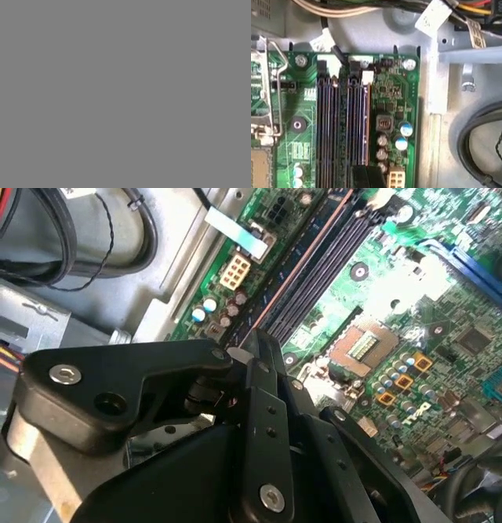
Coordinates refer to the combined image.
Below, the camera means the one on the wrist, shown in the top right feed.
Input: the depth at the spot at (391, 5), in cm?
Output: around 20.6 cm
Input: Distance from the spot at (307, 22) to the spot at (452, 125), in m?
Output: around 0.126 m
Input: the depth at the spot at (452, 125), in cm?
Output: around 23.5 cm
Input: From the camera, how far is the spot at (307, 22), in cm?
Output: around 21.4 cm
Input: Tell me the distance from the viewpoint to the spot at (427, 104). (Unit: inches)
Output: around 9.0 in
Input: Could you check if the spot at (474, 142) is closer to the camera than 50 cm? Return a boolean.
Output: true
